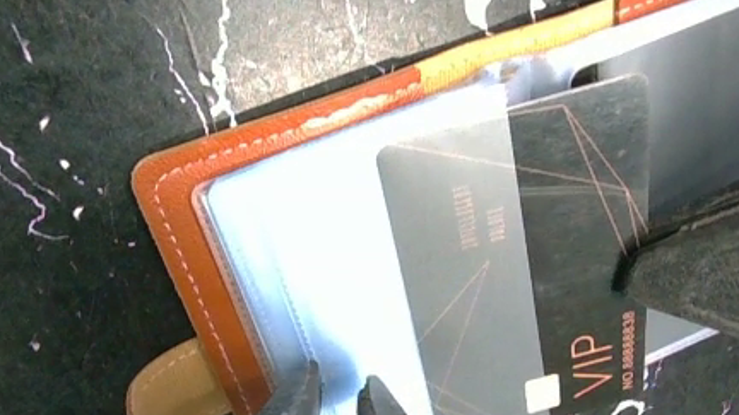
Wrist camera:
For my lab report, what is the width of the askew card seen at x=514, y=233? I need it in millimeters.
Somewhere near 53 mm.

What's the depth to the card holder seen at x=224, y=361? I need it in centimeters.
13.9 cm, roughly.

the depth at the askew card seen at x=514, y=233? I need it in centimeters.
It's about 14.0 cm away.

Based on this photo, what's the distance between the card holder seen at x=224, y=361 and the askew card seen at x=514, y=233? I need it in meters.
Around 0.066 m.

